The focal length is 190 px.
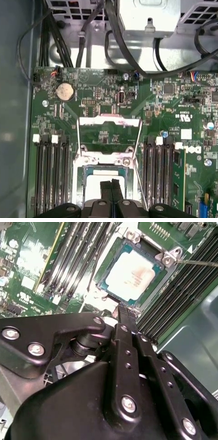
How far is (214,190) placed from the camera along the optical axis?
22.5 centimetres

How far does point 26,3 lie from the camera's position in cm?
20.1

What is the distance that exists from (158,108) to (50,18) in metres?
0.17

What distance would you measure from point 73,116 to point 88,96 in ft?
0.10

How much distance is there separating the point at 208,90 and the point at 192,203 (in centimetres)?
13.5

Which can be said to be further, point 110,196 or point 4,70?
point 4,70

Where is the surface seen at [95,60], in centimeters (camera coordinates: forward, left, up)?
(24.3, 1.7, 6.1)

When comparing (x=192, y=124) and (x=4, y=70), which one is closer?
(x=4, y=70)

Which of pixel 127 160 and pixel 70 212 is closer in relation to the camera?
pixel 70 212

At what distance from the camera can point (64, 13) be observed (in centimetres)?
22.1

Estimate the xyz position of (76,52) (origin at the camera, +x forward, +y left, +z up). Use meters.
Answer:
(0.245, 0.042, 0.074)

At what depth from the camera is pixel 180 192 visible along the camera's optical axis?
198 mm

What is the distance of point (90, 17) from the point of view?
225 millimetres

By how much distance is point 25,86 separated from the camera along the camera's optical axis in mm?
207

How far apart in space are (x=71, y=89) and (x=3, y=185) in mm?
119

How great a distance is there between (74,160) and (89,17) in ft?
0.56

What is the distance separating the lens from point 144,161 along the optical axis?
223 mm

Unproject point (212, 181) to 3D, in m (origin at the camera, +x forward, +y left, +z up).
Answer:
(0.227, -0.122, -0.086)

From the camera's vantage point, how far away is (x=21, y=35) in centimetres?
19.2

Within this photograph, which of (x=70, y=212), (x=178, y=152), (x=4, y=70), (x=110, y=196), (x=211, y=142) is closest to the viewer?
(x=70, y=212)

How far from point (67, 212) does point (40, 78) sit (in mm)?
170

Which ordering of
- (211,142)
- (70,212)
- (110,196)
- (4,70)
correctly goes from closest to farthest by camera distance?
(70,212), (110,196), (4,70), (211,142)

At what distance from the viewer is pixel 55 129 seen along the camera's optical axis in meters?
0.22
